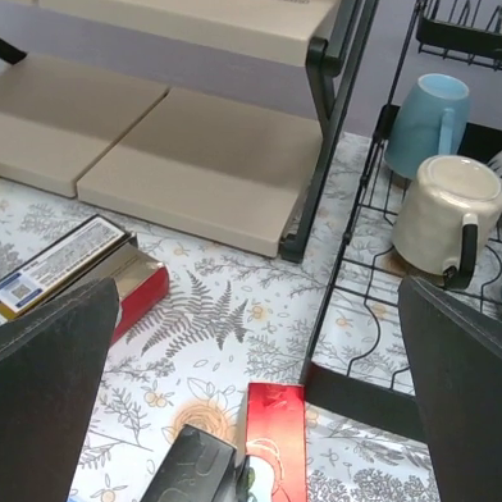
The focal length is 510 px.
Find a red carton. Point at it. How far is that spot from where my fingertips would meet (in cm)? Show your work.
Where the fingertips would meet: pixel (255, 289), depth ≈ 14.9 cm
Red carton: pixel (275, 411), depth ≈ 35.0 cm
Forward = object depth - fingertip depth = 35.0 - 14.9 = 20.1 cm
Right of the fingertips ≈ 1.2 cm
Down from the fingertips ≈ 11.1 cm
Distance = √(forward² + right² + down²) = √(20.1² + 1.2² + 11.1²) = 23.0 cm
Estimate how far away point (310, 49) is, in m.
0.37
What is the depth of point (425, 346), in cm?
12.3
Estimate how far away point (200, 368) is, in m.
0.42
